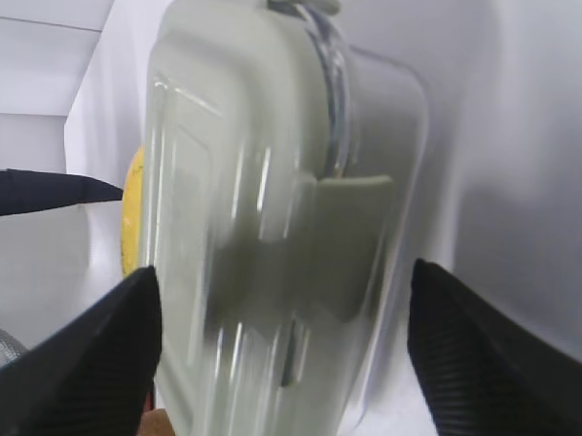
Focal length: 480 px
Question: How far into the scene is the point at (229,422), counting from the camera in inches? Format: JSON
Answer: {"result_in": 4.9}

Question: The point at (63,18) — depth in inches? Format: JSON
Answer: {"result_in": 19.5}

Question: camera to the point at (160,146) distance pls
Answer in inches. Format: JSON
Answer: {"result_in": 6.1}

Question: How far is the point at (229,422) away from the point at (32,387) in inches? Format: JSON
Answer: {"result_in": 2.5}

Question: Is the point at (288,337) set back farther from the camera than the point at (32,387)? Format: JSON
Answer: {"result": true}

Question: the depth at the point at (466,26) in inches? Format: JSON
Answer: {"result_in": 4.8}

Question: Quick one: depth of the point at (153,122) in inches? Format: JSON
Answer: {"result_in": 6.3}

